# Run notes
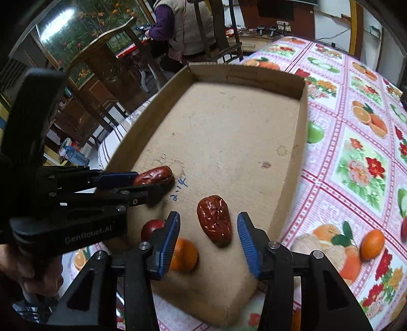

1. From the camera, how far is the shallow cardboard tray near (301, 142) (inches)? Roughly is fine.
5 inches
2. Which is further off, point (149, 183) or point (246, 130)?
point (246, 130)
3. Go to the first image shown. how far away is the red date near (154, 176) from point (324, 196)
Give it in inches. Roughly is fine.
7 inches
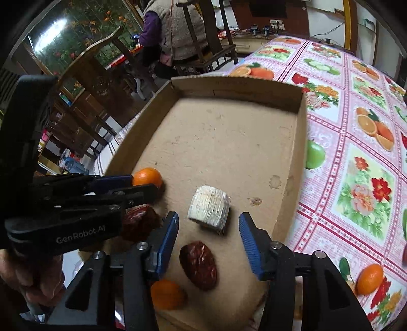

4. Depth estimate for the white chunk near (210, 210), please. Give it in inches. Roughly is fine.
5 inches
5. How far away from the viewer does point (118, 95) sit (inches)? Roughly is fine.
22 inches
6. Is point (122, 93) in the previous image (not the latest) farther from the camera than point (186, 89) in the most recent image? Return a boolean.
true
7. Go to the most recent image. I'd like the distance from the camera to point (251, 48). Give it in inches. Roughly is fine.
58 inches
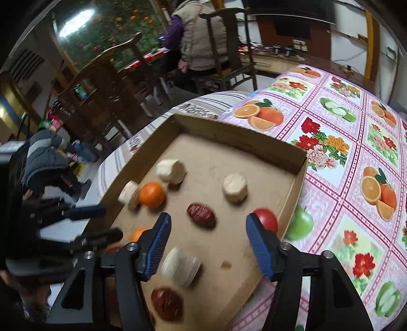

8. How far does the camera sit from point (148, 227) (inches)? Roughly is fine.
7 inches
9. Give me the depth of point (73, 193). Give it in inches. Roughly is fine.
51 inches
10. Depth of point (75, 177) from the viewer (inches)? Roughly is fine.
51 inches
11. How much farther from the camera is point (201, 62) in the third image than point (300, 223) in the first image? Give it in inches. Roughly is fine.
31 inches
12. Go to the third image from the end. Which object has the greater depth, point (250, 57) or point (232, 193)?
point (250, 57)
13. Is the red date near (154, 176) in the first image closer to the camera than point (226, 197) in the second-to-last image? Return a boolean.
false
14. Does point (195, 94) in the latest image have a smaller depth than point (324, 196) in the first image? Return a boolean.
false
